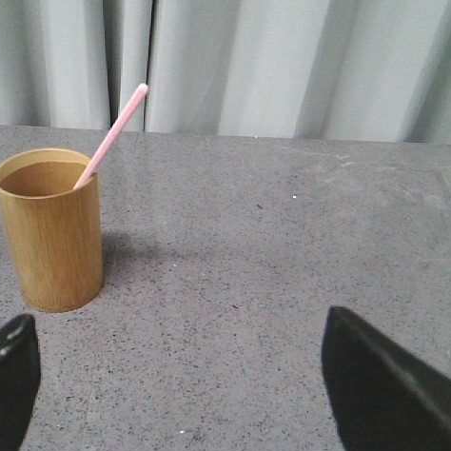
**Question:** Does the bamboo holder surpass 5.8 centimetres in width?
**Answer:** yes

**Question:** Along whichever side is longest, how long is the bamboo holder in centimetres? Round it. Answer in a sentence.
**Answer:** I'd guess 15 centimetres.

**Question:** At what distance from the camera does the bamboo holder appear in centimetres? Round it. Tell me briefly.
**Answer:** Depth: 36 centimetres.

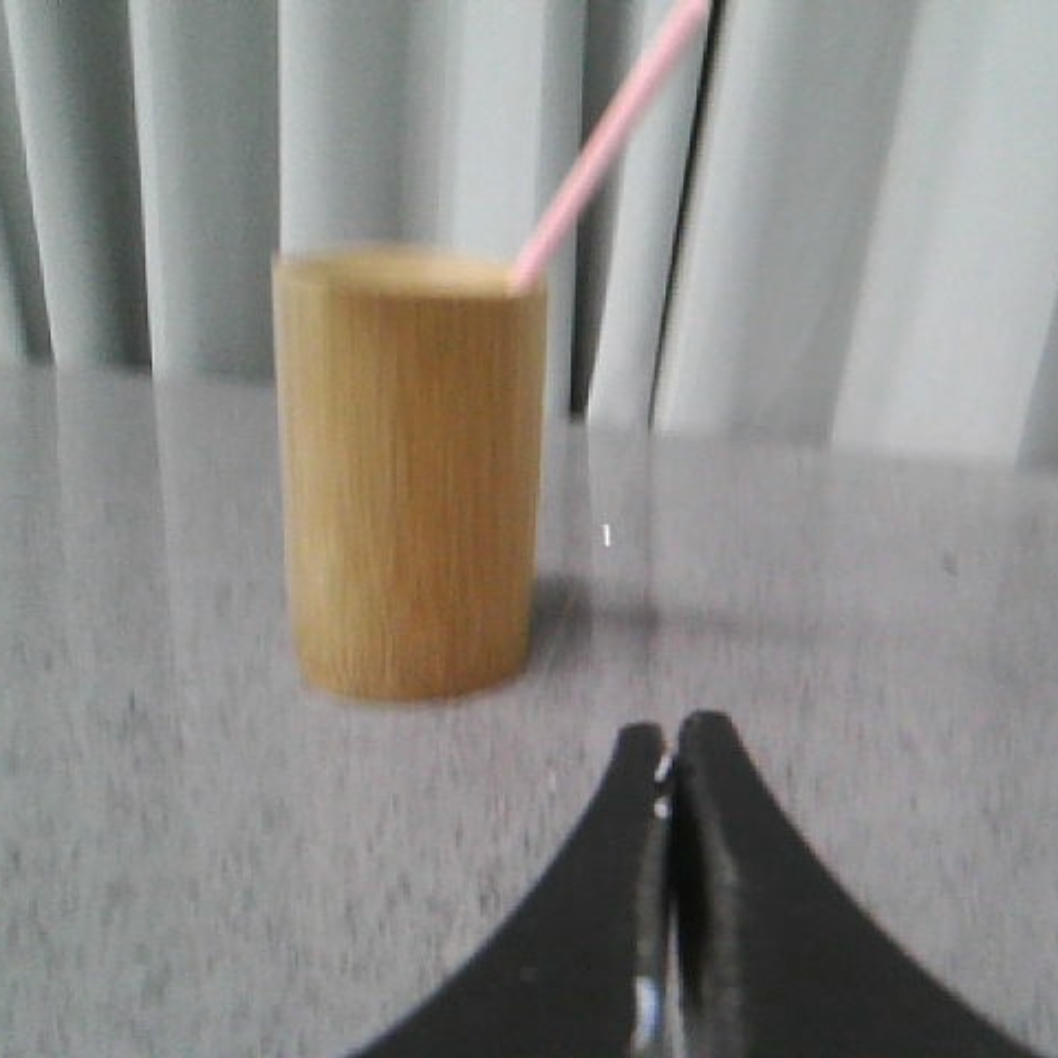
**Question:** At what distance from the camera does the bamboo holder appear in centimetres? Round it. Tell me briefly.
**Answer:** Depth: 31 centimetres.

